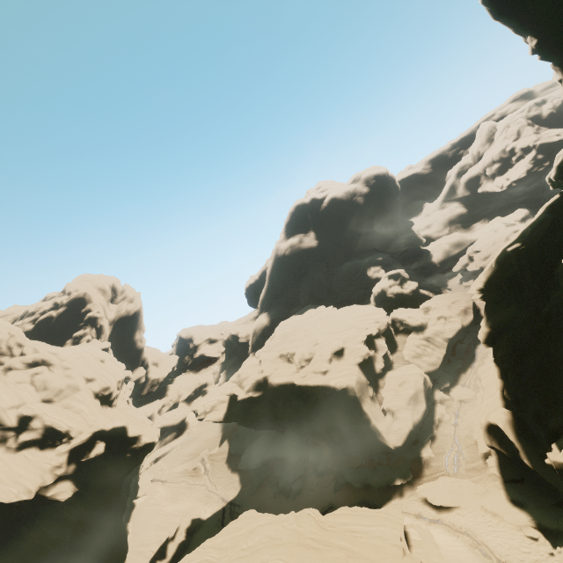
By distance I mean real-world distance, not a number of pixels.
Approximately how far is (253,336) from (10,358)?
4729 cm

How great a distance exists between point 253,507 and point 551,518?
3991 centimetres

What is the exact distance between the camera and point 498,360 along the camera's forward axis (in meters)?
21.6

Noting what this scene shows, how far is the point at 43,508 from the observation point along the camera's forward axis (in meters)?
33.7

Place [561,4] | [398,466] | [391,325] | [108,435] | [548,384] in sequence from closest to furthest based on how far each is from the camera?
[561,4] → [548,384] → [398,466] → [108,435] → [391,325]

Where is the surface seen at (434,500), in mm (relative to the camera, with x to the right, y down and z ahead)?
(14283, 20540, 26344)

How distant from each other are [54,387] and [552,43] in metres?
62.6

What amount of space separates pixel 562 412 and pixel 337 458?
2704 centimetres

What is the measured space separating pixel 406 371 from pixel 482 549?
1921 cm

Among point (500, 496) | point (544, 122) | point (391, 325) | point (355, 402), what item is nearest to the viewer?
point (500, 496)

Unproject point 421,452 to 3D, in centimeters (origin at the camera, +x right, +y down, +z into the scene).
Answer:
(1547, 1887, 3105)

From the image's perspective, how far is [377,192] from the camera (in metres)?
76.9

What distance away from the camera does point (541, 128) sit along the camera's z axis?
60.1 meters

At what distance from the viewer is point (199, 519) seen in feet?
154

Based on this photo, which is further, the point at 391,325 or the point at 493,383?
the point at 391,325

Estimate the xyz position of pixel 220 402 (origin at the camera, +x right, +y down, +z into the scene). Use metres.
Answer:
(-10.53, 20.83, 48.47)

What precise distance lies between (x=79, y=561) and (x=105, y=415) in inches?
666

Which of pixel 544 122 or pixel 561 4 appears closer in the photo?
pixel 561 4

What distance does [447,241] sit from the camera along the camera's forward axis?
74438 mm

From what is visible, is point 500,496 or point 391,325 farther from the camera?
point 391,325

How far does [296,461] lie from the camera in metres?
44.0

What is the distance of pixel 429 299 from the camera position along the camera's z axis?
175ft

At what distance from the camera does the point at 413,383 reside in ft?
120
